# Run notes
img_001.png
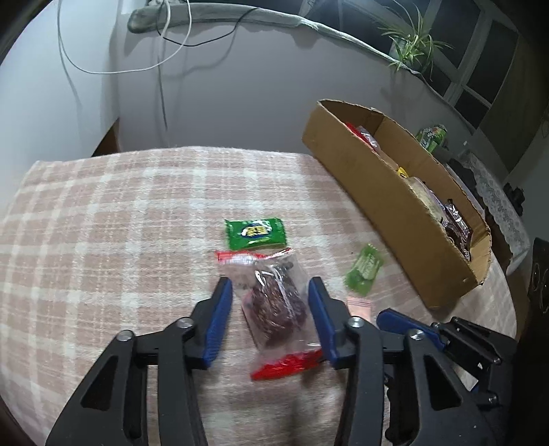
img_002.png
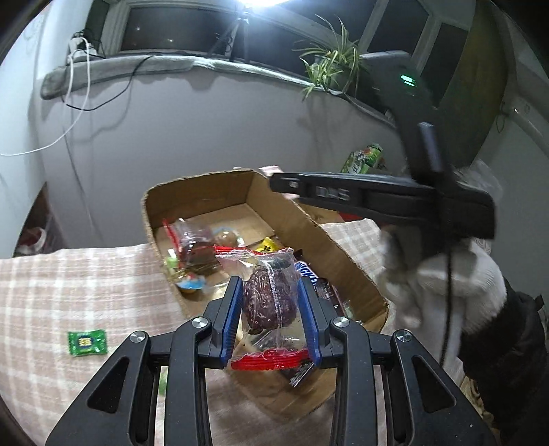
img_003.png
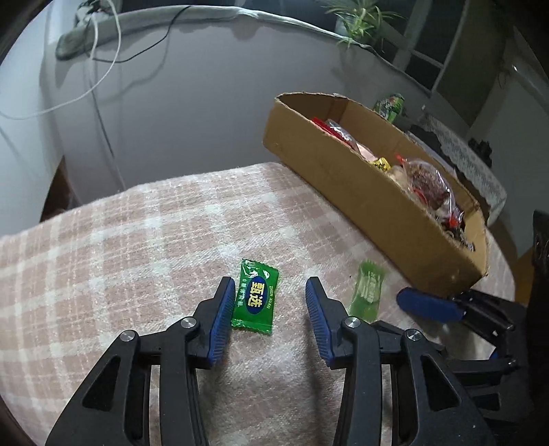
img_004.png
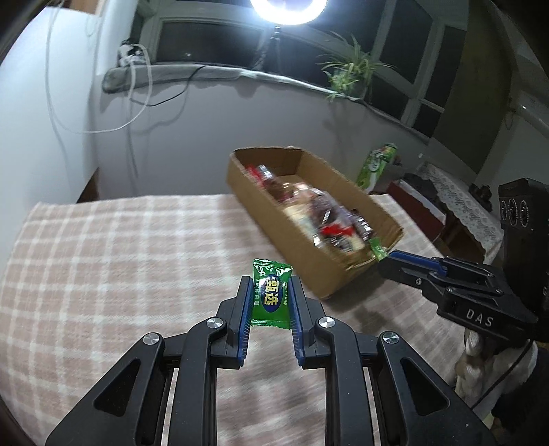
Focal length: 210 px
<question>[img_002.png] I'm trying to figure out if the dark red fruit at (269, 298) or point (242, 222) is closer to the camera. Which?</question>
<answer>the dark red fruit at (269, 298)</answer>
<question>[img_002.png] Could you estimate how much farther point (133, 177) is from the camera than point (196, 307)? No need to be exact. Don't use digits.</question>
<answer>three hundred seventeen millimetres</answer>
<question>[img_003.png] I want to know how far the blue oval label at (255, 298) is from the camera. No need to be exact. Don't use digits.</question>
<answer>one hundred seventeen millimetres</answer>
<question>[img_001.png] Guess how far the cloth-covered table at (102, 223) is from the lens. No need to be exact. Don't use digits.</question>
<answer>one hundred twenty-six millimetres</answer>
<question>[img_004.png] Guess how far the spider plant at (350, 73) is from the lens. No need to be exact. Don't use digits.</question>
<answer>five hundred forty-four millimetres</answer>
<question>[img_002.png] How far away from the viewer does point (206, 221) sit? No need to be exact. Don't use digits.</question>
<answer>two hundred seventy-four millimetres</answer>
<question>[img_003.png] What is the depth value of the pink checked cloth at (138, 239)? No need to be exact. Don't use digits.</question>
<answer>one hundred twenty-five millimetres</answer>
